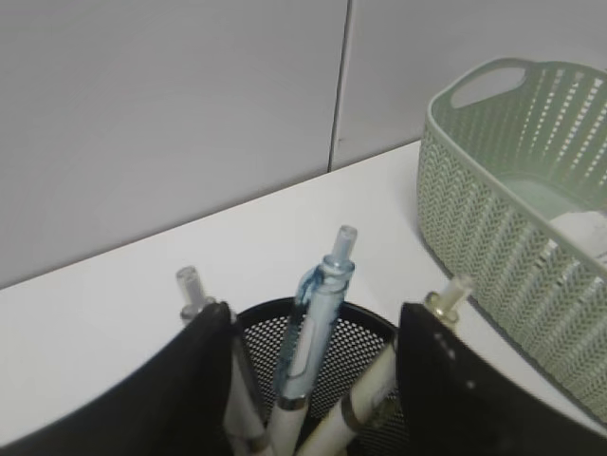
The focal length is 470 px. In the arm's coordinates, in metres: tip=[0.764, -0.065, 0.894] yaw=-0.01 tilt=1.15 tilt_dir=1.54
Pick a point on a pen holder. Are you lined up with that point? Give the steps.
Pen holder: pixel (361, 332)
Spot straight below the gripper: (304, 387)
Gap right in the picture ≈ 0.019 m
Gap up in the picture ≈ 0.019 m
Picture right, in the arm's axes = (cos(yaw), sin(yaw)) = (cos(-0.01), sin(-0.01)) = (1.000, -0.010)
Picture up, in the arm's axes = (-sin(yaw), cos(yaw)) = (0.010, 1.000)
Move = gap right × picture right + gap up × picture up = 0.019 × (1.000, -0.010) + 0.019 × (0.010, 1.000) = (0.019, 0.019) m
Target = tip + move = (0.764, -0.065) + (0.019, 0.019) = (0.783, -0.046) m
Length of the move = √(0.019² + 0.019²) = 0.027 m
Lined up (within 0.02 m)? 0.027 ≥ 0.02, so no
